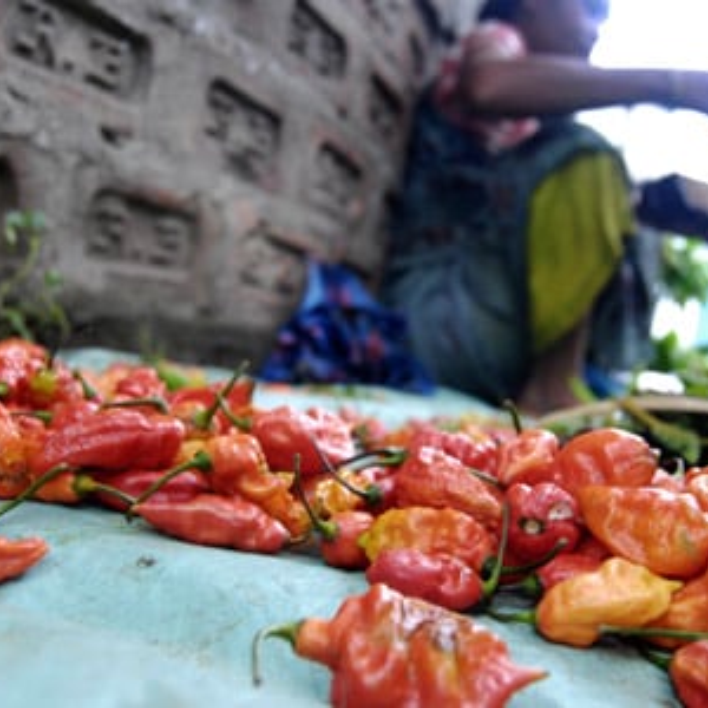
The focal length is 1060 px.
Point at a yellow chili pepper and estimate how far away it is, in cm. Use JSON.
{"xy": [602, 602], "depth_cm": 33.0}
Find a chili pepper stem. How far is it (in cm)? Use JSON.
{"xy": [657, 633], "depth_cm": 32.6}
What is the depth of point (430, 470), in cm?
37.9
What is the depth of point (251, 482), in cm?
37.7
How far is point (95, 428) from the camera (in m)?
0.378
